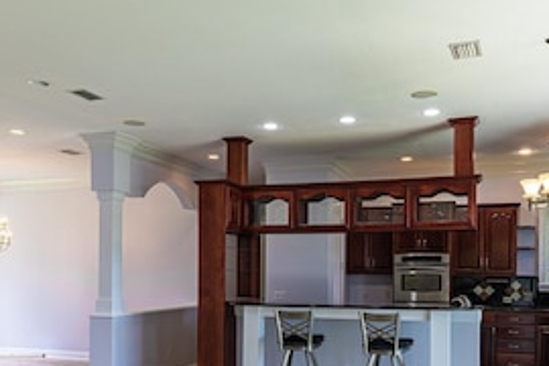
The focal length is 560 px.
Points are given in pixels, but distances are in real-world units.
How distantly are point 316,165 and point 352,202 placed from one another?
1.93 m

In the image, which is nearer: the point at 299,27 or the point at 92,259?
the point at 299,27

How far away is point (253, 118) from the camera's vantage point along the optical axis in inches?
211

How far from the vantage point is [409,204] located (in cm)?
511

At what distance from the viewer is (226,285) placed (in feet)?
18.1

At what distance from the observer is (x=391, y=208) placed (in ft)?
18.0

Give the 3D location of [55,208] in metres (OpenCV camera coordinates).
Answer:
(-3.44, 0.47, 8.97)

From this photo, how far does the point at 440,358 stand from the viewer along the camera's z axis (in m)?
4.59

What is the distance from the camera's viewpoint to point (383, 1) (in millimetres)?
3095

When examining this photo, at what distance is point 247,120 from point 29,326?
569cm

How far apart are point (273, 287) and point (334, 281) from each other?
78 cm

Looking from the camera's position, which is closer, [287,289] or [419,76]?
[419,76]

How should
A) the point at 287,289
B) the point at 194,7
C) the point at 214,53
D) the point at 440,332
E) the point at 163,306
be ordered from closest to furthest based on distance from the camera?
the point at 194,7 < the point at 214,53 < the point at 440,332 < the point at 287,289 < the point at 163,306

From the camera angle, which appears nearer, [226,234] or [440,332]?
[440,332]

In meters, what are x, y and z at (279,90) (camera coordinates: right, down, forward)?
(0.05, -0.68, 4.54)

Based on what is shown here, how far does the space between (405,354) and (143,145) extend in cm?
363

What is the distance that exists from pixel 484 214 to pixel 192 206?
154 inches

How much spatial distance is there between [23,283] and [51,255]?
687 mm

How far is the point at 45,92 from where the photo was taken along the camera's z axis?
467 centimetres

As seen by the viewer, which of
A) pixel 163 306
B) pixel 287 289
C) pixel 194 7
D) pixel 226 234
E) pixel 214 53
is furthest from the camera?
pixel 163 306

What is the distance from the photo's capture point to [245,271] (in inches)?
246

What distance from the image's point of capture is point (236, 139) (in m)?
6.00

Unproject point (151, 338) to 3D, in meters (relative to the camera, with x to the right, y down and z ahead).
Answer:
(-1.46, 1.88, 6.49)
